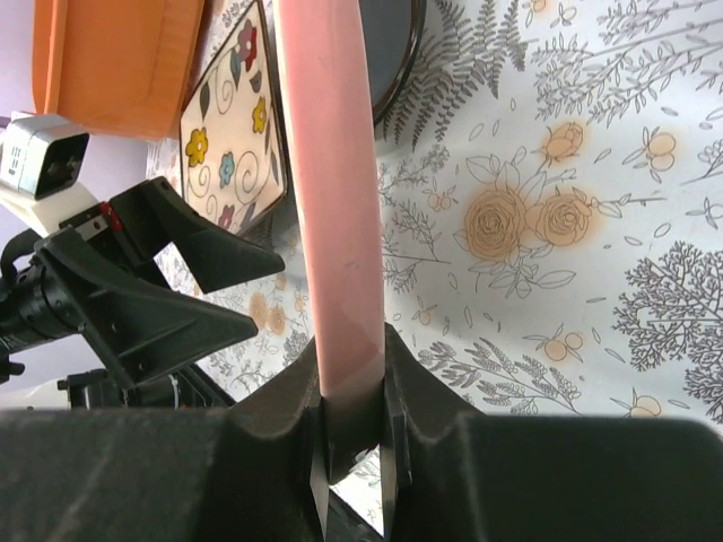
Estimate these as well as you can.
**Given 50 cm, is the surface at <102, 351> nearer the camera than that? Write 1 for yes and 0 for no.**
1

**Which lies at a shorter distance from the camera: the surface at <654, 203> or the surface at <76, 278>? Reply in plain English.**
From the camera's viewpoint, the closer of the surface at <654, 203> and the surface at <76, 278> is the surface at <654, 203>.

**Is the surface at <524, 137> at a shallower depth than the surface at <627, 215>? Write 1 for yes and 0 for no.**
0

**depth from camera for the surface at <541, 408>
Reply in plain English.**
Seen from the camera, the surface at <541, 408> lies at a depth of 23.2 cm.

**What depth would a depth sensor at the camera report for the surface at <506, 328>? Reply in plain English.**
The surface at <506, 328> lies at roughly 24.8 cm from the camera.

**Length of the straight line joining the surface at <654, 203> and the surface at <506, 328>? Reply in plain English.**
From the surface at <654, 203> to the surface at <506, 328> it is 9.5 cm.

